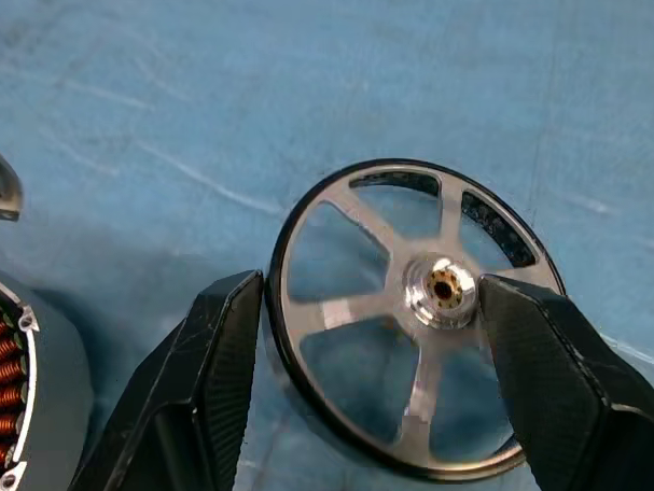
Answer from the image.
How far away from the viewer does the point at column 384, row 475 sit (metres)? 0.113
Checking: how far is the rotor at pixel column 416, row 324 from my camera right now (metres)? 0.110
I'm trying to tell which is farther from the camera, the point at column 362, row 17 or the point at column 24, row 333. point at column 362, row 17
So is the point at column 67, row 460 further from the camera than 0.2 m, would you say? no
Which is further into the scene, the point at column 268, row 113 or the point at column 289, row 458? point at column 268, row 113
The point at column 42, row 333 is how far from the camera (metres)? 0.103
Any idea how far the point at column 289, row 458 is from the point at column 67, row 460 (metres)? 0.056
